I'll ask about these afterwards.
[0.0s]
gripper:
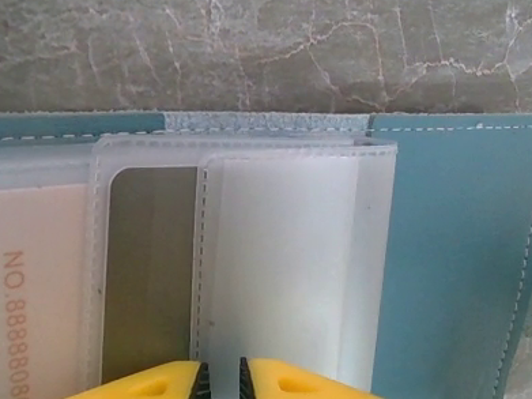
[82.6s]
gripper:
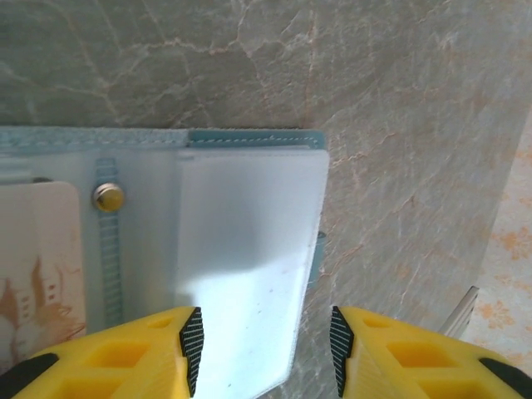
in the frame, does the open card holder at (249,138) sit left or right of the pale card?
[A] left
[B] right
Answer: [B]
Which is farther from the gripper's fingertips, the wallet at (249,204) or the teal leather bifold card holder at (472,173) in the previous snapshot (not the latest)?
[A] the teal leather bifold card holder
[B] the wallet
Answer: [A]
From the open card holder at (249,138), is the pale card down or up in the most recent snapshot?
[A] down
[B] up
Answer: [A]
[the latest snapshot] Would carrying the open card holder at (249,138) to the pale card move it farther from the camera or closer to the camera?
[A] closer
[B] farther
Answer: [A]
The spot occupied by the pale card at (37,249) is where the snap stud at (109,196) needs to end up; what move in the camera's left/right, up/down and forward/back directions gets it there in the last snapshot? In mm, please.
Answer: Left by 8 millimetres, then down by 10 millimetres, then back by 12 millimetres.
